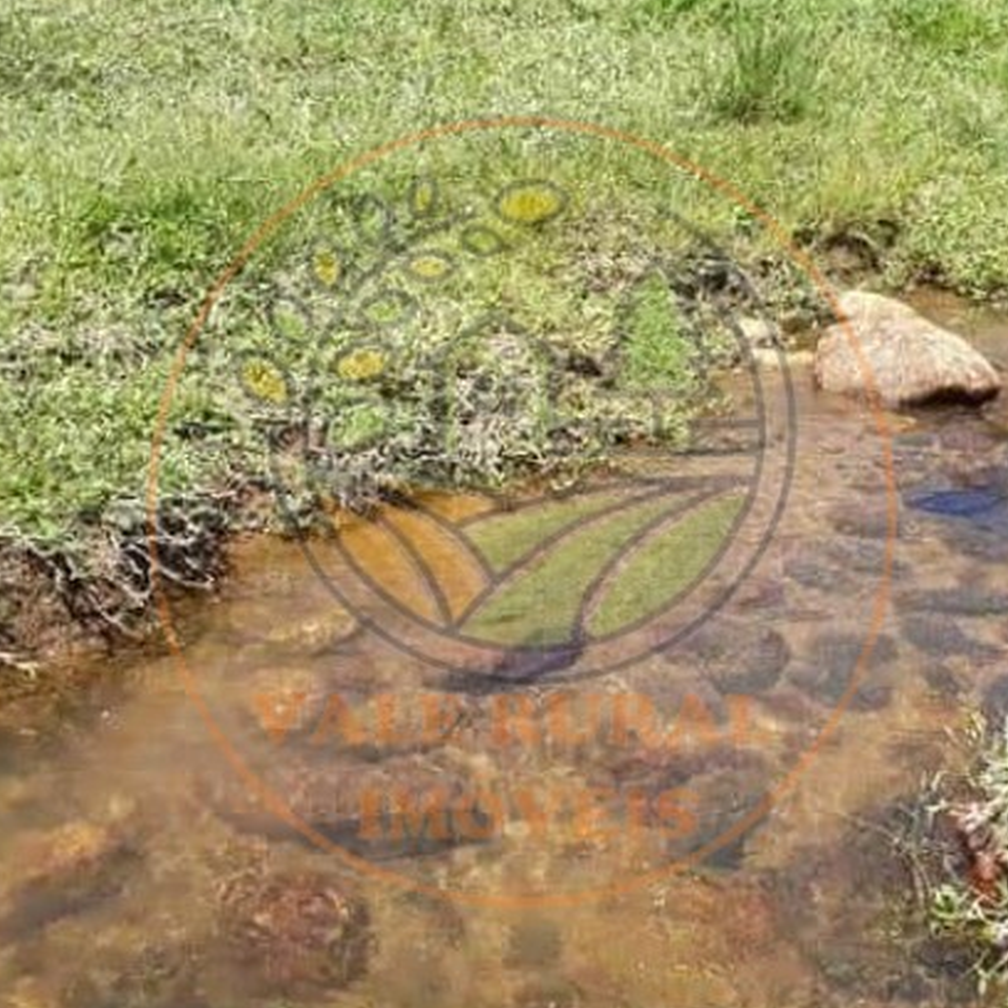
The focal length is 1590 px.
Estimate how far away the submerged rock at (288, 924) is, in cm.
372.9
